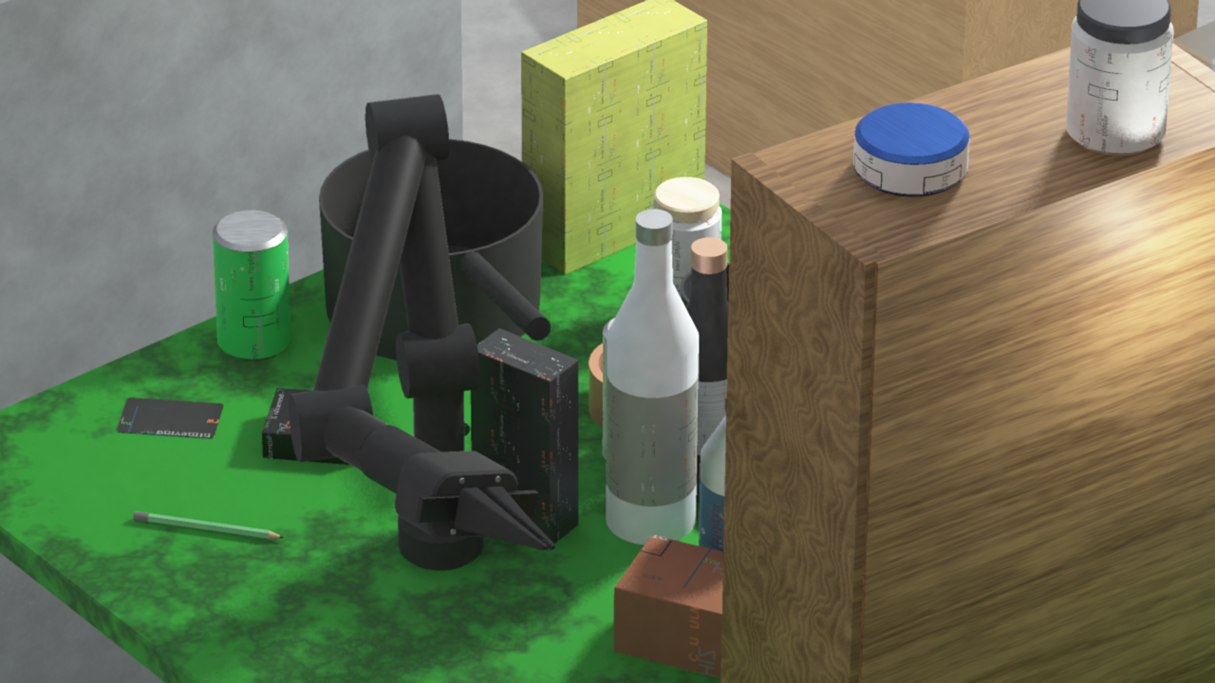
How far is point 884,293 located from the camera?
3657 millimetres

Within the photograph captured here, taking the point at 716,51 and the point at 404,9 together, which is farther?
the point at 716,51

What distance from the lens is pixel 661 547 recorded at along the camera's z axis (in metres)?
4.145

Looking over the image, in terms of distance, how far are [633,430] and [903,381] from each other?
526 mm

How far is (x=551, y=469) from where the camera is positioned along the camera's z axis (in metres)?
4.214

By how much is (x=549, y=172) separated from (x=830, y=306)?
35.75 inches

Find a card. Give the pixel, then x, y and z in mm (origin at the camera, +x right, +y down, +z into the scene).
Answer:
(170, 417), at (-382, 67, 4415)

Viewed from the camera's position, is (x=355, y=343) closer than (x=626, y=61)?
Yes

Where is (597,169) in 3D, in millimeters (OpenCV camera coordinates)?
(-9, -156, 4578)

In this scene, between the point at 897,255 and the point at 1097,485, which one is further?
the point at 1097,485

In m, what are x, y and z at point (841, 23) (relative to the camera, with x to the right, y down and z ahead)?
(0.281, -0.383, 6.075)

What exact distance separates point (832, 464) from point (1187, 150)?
1.162 feet

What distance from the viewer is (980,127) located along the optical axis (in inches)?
149.58

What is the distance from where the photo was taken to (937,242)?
3.664 meters

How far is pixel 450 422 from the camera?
4163 millimetres

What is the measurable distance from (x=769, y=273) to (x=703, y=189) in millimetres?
716

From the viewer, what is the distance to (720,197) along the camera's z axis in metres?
6.334

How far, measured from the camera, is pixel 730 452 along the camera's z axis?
389.9 cm
